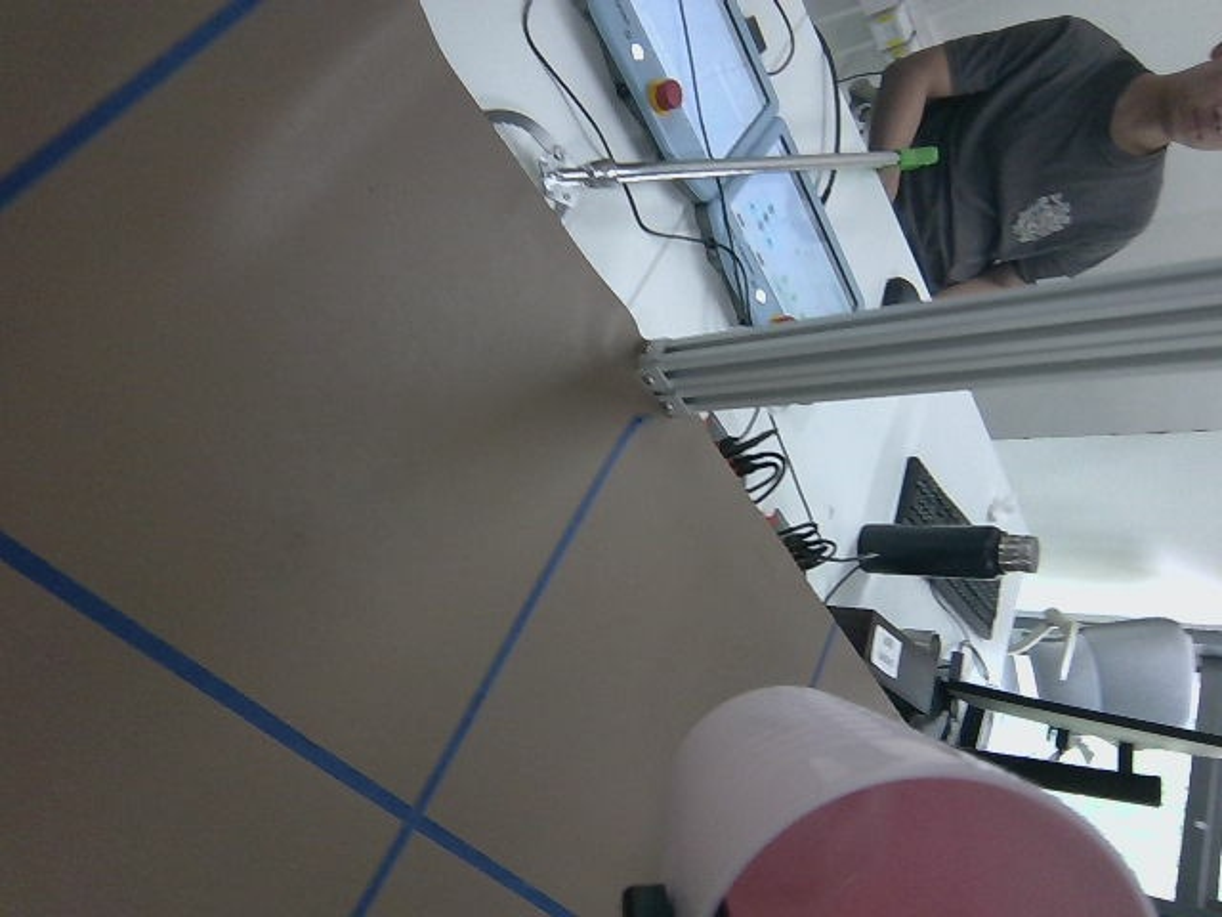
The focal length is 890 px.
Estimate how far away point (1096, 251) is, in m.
1.685
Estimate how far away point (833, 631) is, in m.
0.978
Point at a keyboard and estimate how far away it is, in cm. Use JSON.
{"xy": [927, 505], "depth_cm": 138.2}
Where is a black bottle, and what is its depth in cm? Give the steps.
Location: (965, 553)
Edges: (858, 550), (1037, 553)
Apparent size = √((1037 − 858)² + (553 − 550)²) = 179 px
Real size ≈ 22.8 cm
Distance = focal length × real size / apparent size = 890 × 22.8 / 179 = 113.4 cm
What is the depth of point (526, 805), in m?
0.628
